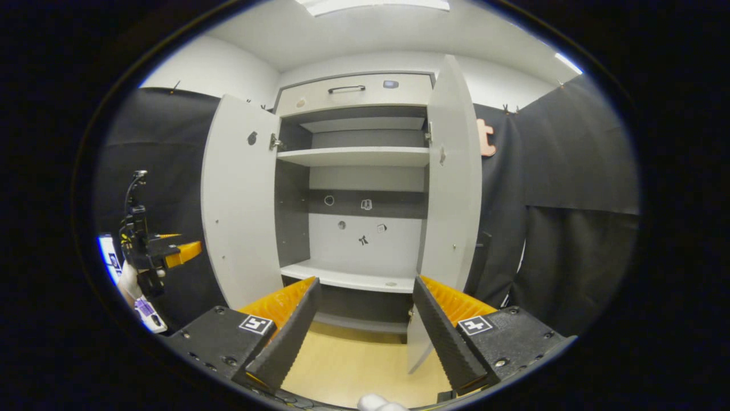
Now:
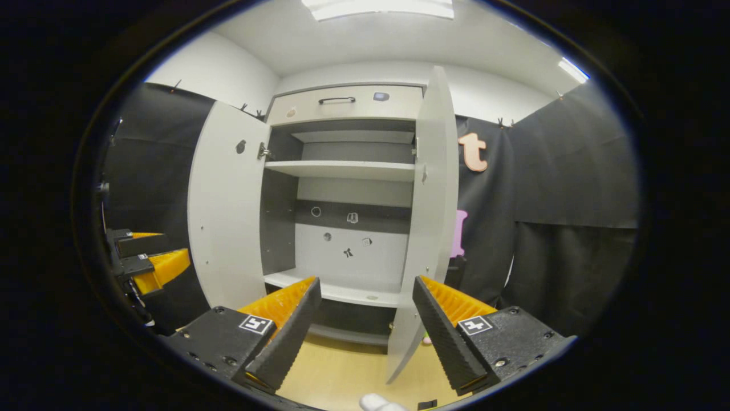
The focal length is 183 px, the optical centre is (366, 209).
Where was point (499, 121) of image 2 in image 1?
[505, 107]
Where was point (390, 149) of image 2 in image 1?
[402, 135]
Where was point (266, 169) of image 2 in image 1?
[278, 159]
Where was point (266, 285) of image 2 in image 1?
[282, 277]
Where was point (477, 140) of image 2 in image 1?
[484, 126]
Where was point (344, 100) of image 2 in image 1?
[354, 89]
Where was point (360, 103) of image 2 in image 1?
[370, 90]
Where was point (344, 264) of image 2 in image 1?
[360, 252]
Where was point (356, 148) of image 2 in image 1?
[366, 136]
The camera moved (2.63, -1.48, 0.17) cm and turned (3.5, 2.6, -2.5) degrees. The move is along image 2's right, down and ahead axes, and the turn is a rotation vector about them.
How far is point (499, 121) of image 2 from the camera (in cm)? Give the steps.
Same point in image 1: (505, 107)
Lens distortion: too large to triangulate
Depth by eye: about 91.6 cm
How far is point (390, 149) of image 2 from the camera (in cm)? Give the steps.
Same point in image 1: (402, 135)
Lens distortion: too large to triangulate
Depth by eye: about 74.7 cm
